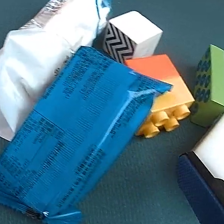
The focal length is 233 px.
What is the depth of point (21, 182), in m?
0.10
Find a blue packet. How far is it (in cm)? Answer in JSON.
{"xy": [77, 130], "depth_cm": 10.7}
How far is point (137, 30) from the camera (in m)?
0.16
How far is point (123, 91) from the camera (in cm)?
10.8
